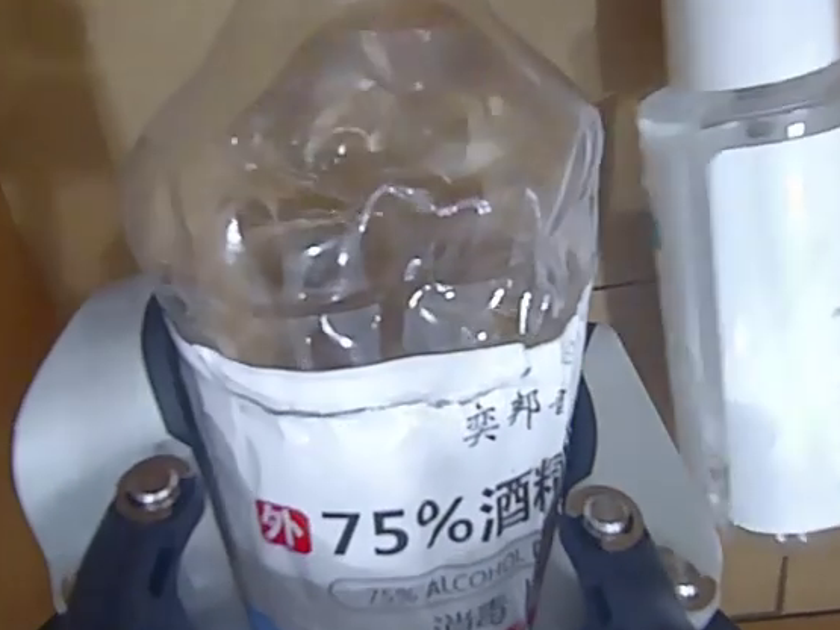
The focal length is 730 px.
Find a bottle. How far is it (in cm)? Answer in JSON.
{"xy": [362, 208], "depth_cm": 7.6}
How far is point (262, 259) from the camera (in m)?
0.079
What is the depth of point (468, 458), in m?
0.088
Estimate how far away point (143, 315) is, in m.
0.111
